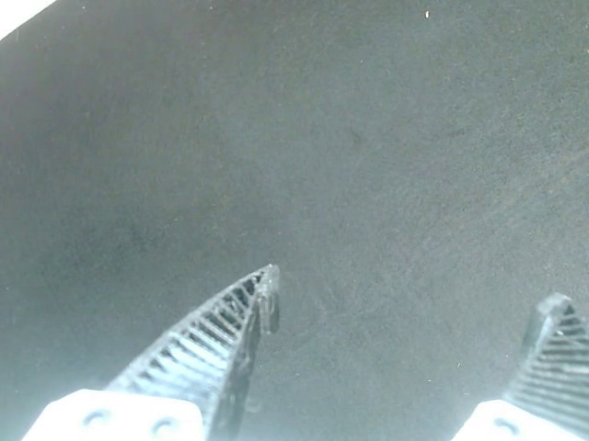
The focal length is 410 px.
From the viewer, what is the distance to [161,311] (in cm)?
29.0

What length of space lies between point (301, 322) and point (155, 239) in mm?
118

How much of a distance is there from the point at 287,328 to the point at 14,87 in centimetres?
28.0

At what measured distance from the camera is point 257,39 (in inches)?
11.37

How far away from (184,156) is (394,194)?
148 millimetres

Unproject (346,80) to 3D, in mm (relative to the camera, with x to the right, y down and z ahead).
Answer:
(28, -93, 276)

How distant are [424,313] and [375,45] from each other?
0.580 ft

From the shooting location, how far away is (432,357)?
25.8cm

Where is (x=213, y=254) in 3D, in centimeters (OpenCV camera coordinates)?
(-6.3, 2.3, 28.6)

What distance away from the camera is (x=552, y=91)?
0.829ft

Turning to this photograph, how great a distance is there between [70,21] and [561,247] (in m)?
0.377

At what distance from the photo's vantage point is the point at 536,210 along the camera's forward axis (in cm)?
25.1

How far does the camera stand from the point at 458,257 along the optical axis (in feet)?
0.846

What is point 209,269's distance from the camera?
0.286 meters

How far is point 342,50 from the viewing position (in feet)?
0.911

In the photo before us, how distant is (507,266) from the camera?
0.828 feet

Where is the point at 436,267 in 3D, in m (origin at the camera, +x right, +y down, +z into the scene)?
(0.083, 0.029, 0.260)

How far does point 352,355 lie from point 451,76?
18.8 centimetres
